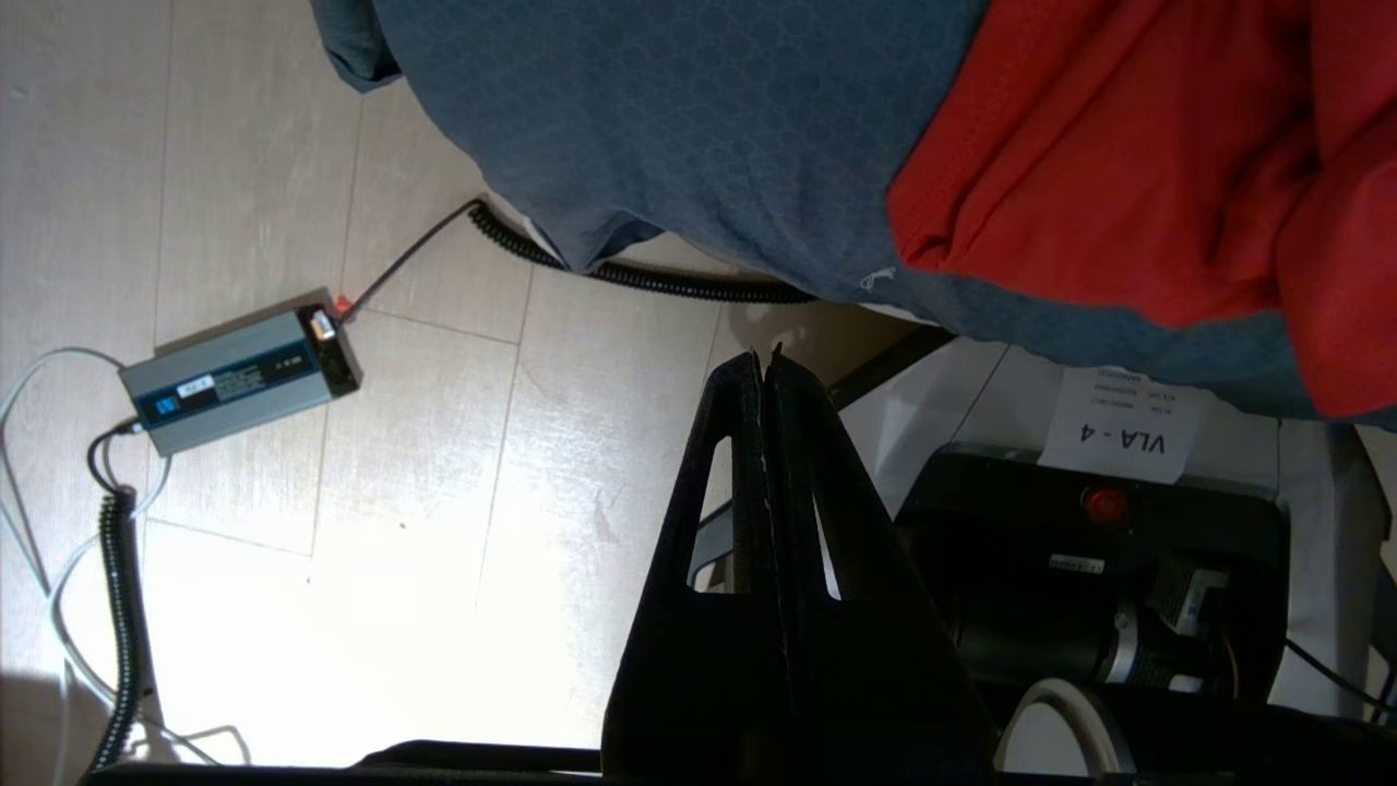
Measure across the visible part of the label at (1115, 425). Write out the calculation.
True size ≈ 9.7 cm
Endpoints: (1056, 410), (1190, 446)
Size in the image = sqrt((1190 - 1056)^2 + (446 - 410)^2) = 139 px
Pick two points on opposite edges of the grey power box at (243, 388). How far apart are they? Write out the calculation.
True size ≈ 10.2 cm
Endpoints: (223, 333), (257, 424)
Size in the image = sqrt((257 - 223)^2 + (424 - 333)^2) = 97 px
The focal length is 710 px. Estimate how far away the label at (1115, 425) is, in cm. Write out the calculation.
Distance = focal length * true size / size in the image = 710 * 9.7 / 139 = 49.5 cm
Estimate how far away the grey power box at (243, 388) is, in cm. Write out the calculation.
Distance = focal length * true size / size in the image = 710 * 10.2 / 97 = 74.7 cm
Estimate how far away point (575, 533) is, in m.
0.814
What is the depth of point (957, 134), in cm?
17.7
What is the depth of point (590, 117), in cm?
21.5
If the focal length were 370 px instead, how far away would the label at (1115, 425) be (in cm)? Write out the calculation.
Distance = focal length * true size / size in the image = 370 * 9.7 / 139 = 25.8 cm
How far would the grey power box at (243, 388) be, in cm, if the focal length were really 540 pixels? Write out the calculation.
Distance = focal length * true size / size in the image = 540 * 10.2 / 97 = 56.8 cm
